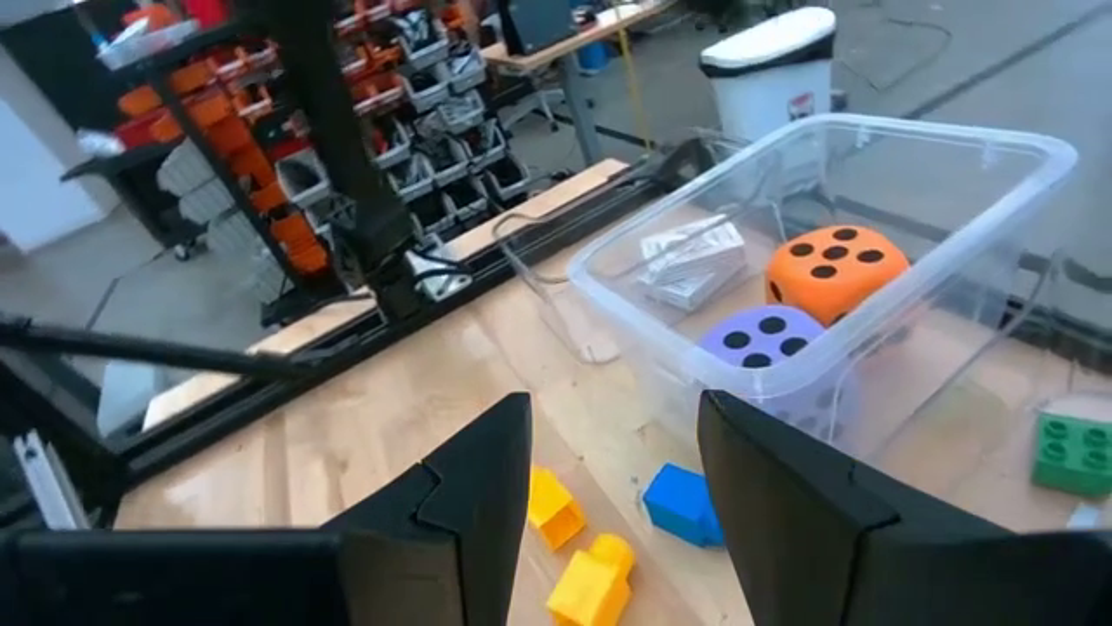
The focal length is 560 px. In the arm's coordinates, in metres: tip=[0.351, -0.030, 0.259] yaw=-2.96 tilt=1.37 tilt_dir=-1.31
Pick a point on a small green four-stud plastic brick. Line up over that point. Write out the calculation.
Small green four-stud plastic brick: pixel (1071, 468)
Where the gripper would land: below the image
Offset right in the image: about 0.188 m
Offset up in the image: about 0.124 m
Image right, in the arm's axes = (cos(yaw), sin(yaw)) = (cos(-2.96), sin(-2.96)) = (-0.984, -0.181)
Image up, in the arm's axes = (-sin(yaw), cos(yaw)) = (0.181, -0.984)
Move = offset right * image right + offset up * image up = 0.188 * (-0.984, -0.181) + 0.124 * (0.181, -0.984) = (-0.163, -0.156) m
Target = tip + move = (0.351, -0.030) + (-0.163, -0.156) = (0.188, -0.186) m
Length of the move = sqrt((-0.163)^2 + (-0.156)^2) = 0.226 m
Lined up already (within 0.02 m)? 0.226 >= 0.02, so no
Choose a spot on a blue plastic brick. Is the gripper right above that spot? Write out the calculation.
Blue plastic brick: pixel (678, 494)
Where the gripper would land: below the image
Offset right in the image: about -0.016 m
Offset up in the image: about 0.152 m
Image right, in the arm's axes = (cos(yaw), sin(yaw)) = (cos(-2.96), sin(-2.96)) = (-0.984, -0.181)
Image up, in the arm's axes = (-sin(yaw), cos(yaw)) = (0.181, -0.984)
Move = offset right * image right + offset up * image up = -0.016 * (-0.984, -0.181) + 0.152 * (0.181, -0.984) = (0.043, -0.147) m
Target = tip + move = (0.351, -0.030) + (0.043, -0.147) = (0.394, -0.177) m
Length of the move = sqrt(0.043^2 + (-0.147)^2) = 0.153 m
Lined up (within 0.02 m)? 0.153 >= 0.02, so no
